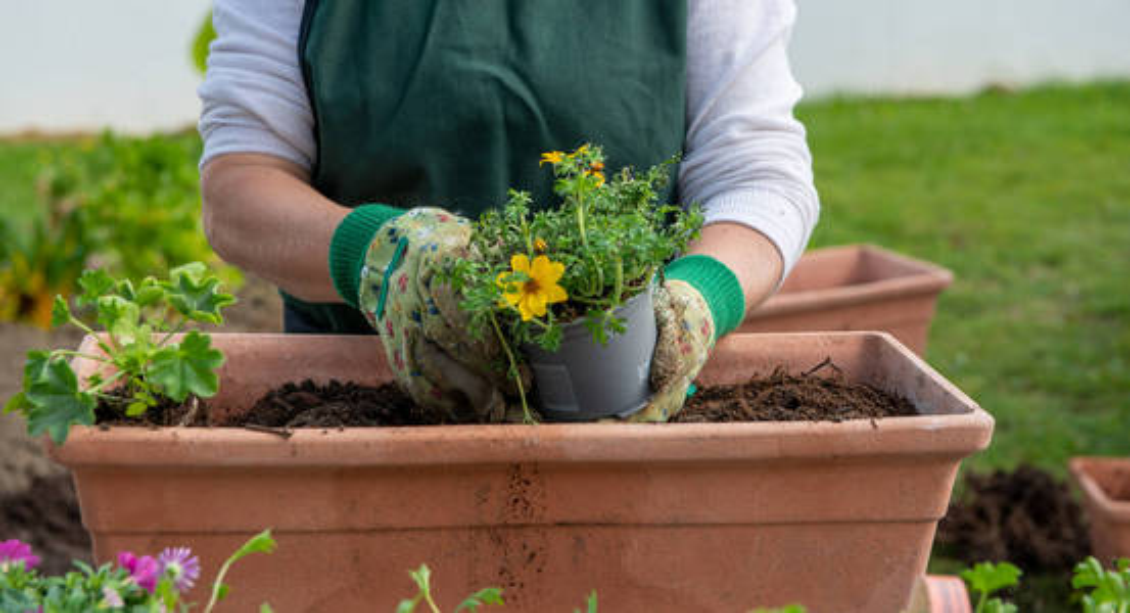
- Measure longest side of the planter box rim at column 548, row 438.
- Around 622 mm
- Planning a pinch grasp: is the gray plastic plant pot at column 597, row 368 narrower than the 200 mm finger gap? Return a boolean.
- True
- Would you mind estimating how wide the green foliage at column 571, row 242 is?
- Around 171 mm
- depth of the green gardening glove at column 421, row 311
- Around 1226 mm
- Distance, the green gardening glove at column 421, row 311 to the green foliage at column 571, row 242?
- Around 123 mm
